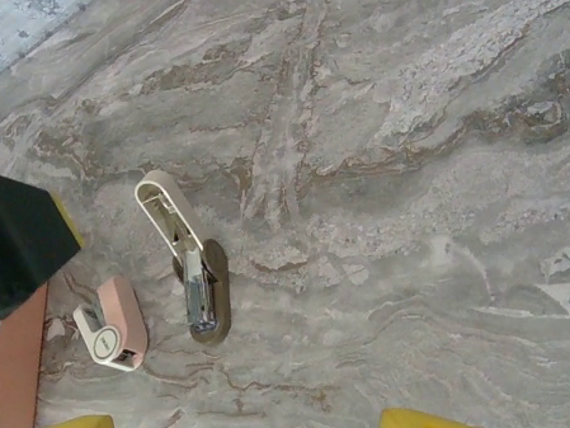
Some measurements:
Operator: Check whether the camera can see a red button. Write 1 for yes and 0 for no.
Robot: 0
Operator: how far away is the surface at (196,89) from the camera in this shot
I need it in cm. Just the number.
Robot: 42.7
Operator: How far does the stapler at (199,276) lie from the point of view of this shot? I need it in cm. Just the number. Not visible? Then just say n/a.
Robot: 31.1
